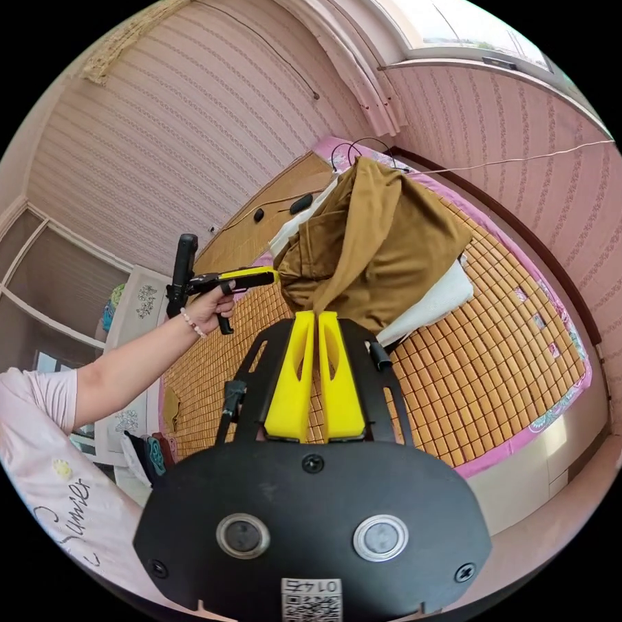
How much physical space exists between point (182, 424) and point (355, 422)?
1.402m

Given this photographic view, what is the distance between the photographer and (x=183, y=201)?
1.262 meters

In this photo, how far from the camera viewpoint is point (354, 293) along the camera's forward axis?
27.7cm

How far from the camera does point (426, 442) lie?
355 mm

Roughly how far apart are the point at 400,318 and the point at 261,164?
5.241ft

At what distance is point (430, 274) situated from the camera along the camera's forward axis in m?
0.233

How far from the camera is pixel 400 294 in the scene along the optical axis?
0.251 metres

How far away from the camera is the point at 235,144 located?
1038mm

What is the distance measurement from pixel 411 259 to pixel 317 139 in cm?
155.5

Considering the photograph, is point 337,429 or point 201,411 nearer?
point 337,429

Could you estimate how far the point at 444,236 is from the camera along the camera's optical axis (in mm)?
222

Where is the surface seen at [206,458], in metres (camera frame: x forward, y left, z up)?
(0.043, 0.032, -0.044)

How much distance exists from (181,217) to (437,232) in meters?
1.880

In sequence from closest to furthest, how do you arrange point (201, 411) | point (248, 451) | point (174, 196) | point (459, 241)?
point (248, 451), point (459, 241), point (201, 411), point (174, 196)

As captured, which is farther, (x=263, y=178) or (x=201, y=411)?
(x=263, y=178)

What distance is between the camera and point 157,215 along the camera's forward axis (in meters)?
1.254

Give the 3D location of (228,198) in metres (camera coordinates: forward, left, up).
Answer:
(1.380, 0.699, 0.940)

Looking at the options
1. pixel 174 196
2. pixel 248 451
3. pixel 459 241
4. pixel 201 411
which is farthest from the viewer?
pixel 174 196

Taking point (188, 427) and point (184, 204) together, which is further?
point (184, 204)

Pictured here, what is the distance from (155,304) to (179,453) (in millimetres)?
1530

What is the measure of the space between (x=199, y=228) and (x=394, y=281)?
6.042 feet

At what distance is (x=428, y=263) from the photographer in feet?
0.770

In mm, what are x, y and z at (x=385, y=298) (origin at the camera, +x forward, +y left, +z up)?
(259, -105, 18)
